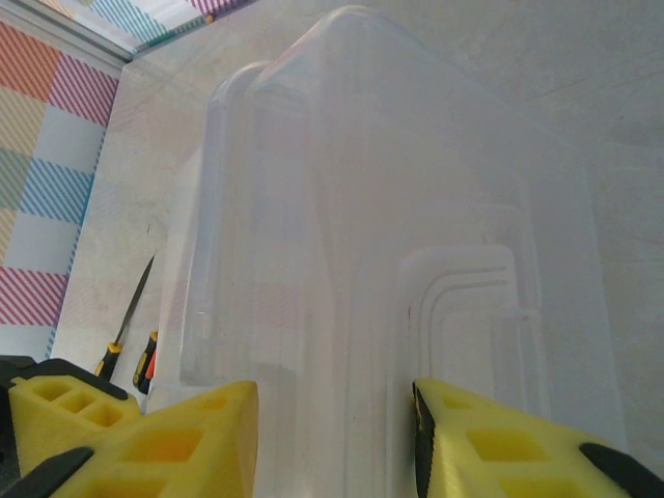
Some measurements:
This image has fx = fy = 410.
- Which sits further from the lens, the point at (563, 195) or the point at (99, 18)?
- the point at (99, 18)
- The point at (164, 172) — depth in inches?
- around 19.4 inches
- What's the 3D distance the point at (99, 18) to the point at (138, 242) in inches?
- around 14.4 inches
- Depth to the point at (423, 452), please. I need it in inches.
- around 3.0 inches
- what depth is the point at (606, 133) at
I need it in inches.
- around 7.9 inches
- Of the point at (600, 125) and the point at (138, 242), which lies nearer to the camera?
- the point at (600, 125)
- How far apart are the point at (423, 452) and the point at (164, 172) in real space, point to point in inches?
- around 19.2 inches
